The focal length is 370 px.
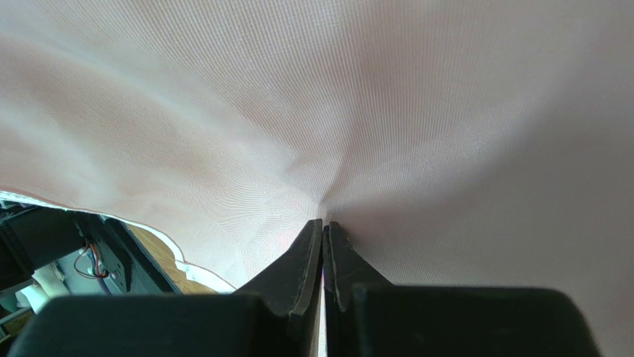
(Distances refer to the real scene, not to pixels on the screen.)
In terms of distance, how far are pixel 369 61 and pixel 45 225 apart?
1.392ft

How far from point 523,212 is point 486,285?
0.031 m

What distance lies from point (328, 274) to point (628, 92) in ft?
0.254

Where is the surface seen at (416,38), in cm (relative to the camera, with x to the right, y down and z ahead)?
(2.6, -3.7, 9.7)

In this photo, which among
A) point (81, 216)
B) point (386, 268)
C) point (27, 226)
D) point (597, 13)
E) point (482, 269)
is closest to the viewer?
point (597, 13)

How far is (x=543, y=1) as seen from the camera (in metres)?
0.078

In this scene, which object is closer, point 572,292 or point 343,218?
point 572,292

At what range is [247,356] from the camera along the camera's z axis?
34 mm

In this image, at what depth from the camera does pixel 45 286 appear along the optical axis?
75.5cm

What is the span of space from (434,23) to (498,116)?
0.029 m

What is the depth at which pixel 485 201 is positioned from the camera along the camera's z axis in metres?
0.106

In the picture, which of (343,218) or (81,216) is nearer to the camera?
(343,218)

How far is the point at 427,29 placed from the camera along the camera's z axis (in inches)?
3.71

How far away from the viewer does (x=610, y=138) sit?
0.081 metres

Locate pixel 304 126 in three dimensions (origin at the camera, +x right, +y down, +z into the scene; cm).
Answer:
(-0.5, -1.9, 13.6)

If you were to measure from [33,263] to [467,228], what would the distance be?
1.453 feet

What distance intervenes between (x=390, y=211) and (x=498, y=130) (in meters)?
0.049

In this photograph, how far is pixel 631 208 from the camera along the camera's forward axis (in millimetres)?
83

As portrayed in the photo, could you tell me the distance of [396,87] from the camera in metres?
0.107

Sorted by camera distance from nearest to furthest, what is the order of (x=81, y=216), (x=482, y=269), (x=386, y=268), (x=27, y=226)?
(x=482, y=269)
(x=386, y=268)
(x=27, y=226)
(x=81, y=216)

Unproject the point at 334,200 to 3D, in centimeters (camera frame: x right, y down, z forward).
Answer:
(0.7, 0.9, 14.9)

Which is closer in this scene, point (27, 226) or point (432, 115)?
point (432, 115)

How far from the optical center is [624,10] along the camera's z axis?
7.1 centimetres
